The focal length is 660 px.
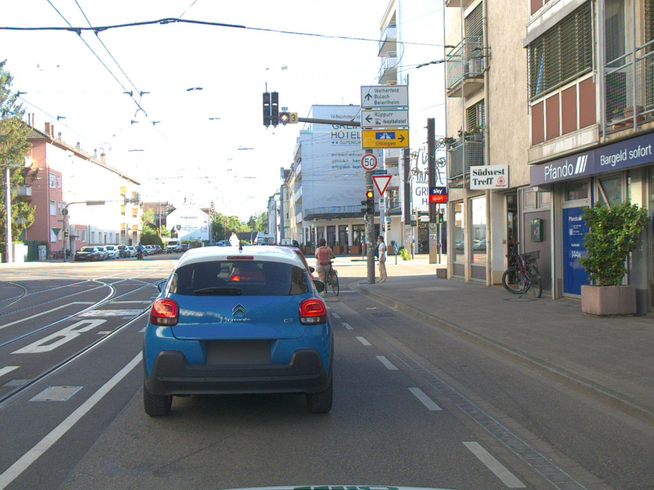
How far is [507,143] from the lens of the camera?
17824 millimetres

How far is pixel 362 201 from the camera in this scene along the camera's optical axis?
74643mm

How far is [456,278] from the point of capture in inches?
894

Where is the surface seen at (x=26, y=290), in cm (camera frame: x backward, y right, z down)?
(-2255, -1037, 149)

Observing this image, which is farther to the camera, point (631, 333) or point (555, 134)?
point (555, 134)

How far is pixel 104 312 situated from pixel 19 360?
5961 mm

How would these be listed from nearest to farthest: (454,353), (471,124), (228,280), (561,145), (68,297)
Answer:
(228,280)
(454,353)
(561,145)
(68,297)
(471,124)

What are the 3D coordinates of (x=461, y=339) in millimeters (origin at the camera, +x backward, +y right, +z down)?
(-10574, 2141, 1430)

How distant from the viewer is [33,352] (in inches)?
364

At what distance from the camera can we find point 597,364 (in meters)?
7.58

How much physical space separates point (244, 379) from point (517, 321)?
282 inches

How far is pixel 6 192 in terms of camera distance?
197ft

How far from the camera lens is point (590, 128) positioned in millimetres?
12183

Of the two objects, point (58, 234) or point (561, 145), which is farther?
point (58, 234)

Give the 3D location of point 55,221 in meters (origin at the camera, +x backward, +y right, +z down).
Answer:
(-70.06, -29.11, -2.38)

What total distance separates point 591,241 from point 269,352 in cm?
821

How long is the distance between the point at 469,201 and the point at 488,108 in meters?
3.22

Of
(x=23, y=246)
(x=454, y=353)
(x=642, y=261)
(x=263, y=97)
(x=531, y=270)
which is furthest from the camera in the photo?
(x=23, y=246)

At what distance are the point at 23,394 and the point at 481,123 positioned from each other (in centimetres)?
1637

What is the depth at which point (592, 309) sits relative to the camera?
11809mm

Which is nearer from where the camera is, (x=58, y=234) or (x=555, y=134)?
(x=555, y=134)

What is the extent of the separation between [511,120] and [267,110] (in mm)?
8802

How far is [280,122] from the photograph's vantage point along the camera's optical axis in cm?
2294
